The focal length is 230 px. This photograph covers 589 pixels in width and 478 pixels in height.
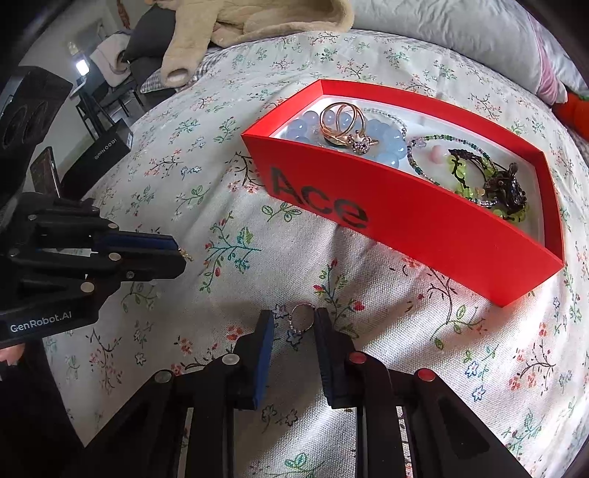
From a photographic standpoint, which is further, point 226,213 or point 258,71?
point 258,71

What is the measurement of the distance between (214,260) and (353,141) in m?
0.114

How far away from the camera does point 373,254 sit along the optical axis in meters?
0.120

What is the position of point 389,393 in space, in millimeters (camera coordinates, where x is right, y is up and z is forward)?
(31, -44, 60)

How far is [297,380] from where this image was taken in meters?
0.098

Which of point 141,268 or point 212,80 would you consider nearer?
point 141,268

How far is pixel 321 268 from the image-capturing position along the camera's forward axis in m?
0.131

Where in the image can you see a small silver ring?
(301,322)

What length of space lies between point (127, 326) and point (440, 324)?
0.663 feet

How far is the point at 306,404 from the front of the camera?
0.087 m

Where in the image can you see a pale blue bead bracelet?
(383, 138)

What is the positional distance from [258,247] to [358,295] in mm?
68

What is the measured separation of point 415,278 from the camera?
0.350ft

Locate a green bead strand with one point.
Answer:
(464, 172)

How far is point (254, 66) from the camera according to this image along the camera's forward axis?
36.3cm

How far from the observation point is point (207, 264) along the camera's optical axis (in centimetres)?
14.3

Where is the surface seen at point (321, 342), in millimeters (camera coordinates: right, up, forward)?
(11, -36, 93)

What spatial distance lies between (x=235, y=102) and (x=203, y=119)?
0.048 meters

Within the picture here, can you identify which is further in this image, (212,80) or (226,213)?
(212,80)

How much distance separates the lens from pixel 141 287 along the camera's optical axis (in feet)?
0.464
